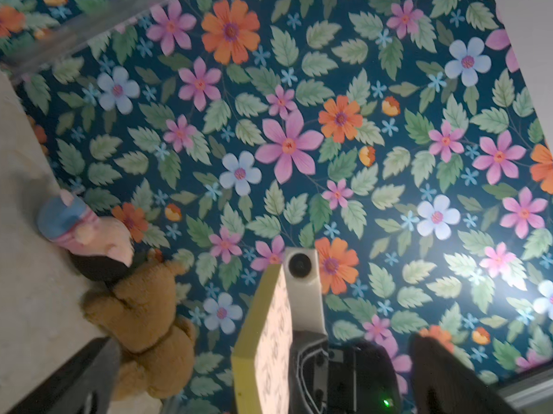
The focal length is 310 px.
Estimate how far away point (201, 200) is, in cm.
67.1
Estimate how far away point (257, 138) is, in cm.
65.0
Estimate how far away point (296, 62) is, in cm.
63.0
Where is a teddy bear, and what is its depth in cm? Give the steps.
Position in the image: (135, 310)
Edge pixels: (129, 275), (170, 396)
Size in pixels = sqrt((170 - 129)^2 + (396 - 275)^2) = 128 px
Physical size: about 23.7 cm
Distance from the camera = focal length * physical size / size in pixels = 310 * 23.7 / 128 = 57.4 cm
